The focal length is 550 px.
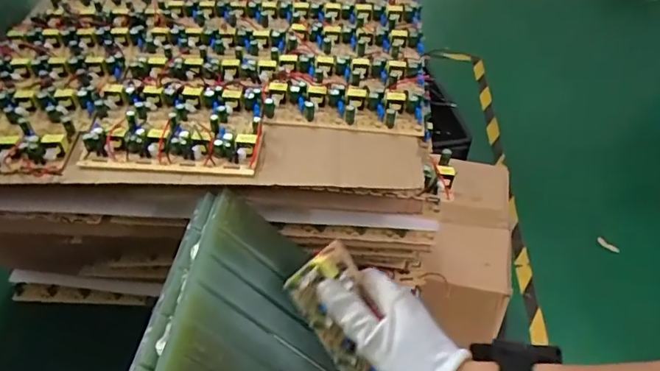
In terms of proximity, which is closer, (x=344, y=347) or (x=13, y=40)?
(x=344, y=347)

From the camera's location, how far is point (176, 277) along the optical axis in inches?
14.67

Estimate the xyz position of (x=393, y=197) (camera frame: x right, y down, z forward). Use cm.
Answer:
(5.1, 1.0, 44.6)

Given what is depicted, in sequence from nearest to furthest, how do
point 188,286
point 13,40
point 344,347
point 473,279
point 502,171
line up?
point 188,286
point 344,347
point 13,40
point 473,279
point 502,171

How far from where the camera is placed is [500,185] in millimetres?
1245

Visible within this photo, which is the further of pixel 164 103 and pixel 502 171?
pixel 502 171

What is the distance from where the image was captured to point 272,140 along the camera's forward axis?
0.459 metres

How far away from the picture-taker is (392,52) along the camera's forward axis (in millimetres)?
558

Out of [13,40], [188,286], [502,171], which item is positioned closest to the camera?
[188,286]

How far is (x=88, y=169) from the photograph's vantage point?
42.9cm

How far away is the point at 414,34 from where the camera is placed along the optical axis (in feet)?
1.935

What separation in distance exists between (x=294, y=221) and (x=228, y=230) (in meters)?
0.066

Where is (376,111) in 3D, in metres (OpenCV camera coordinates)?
(0.041, -0.065, 0.488)

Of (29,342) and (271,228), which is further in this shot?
(29,342)

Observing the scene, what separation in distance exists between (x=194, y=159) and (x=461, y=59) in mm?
1883

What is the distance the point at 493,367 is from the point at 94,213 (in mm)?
337

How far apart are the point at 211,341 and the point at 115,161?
0.171m

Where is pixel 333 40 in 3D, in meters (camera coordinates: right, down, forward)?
(0.003, -0.149, 0.571)

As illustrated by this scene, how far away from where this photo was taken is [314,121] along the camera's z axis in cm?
47.7

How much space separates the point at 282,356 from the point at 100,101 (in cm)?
26.4

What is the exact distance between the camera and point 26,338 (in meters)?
0.592

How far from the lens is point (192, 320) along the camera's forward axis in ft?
1.140

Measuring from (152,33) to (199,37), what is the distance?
0.160 feet
